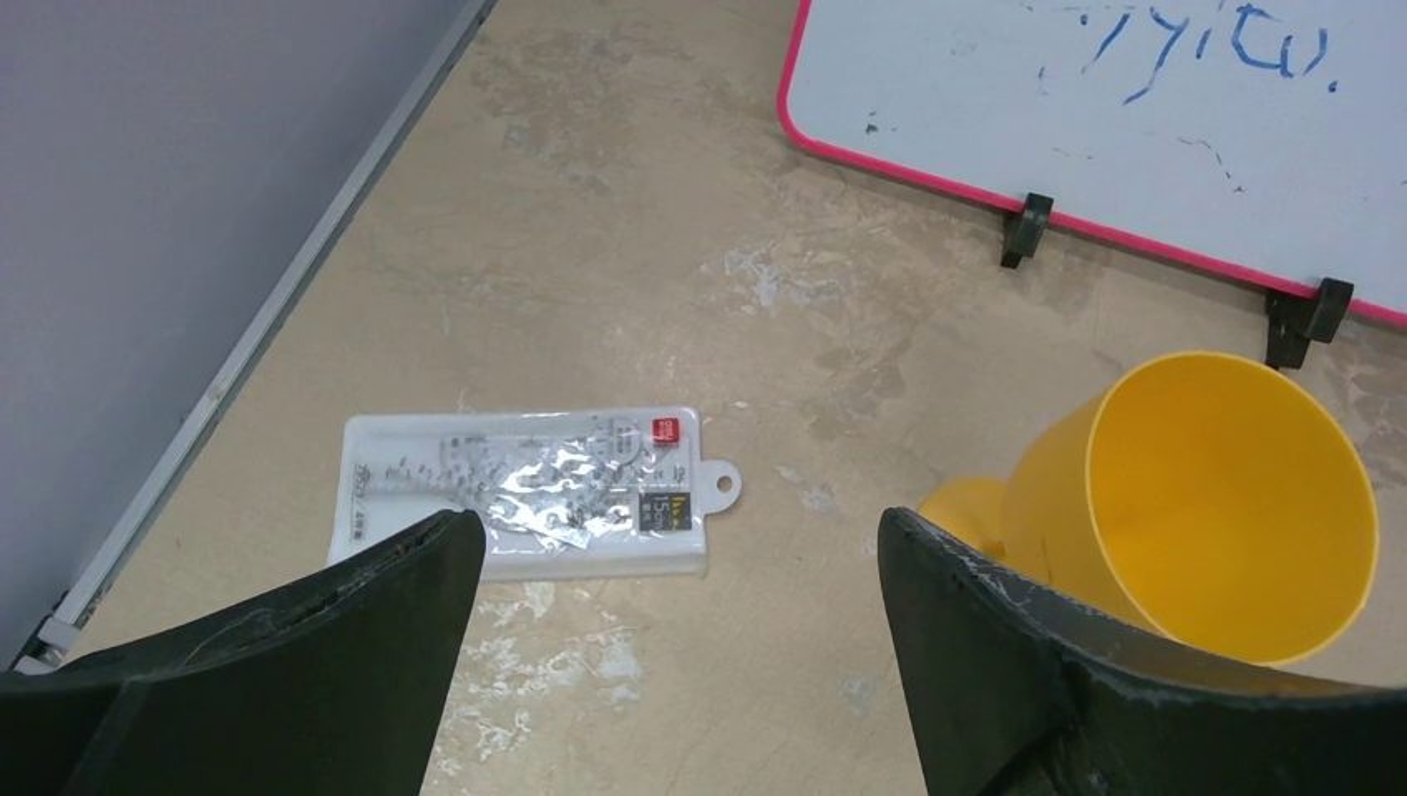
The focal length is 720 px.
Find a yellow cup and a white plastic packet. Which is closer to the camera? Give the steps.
Yellow cup: pixel (1185, 509), depth ≈ 25.0 cm
White plastic packet: pixel (588, 485), depth ≈ 34.4 cm
Depths: 25.0 < 34.4
Closer to the camera: yellow cup
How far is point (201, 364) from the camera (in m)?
0.381
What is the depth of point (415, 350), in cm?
36.6
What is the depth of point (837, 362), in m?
0.373
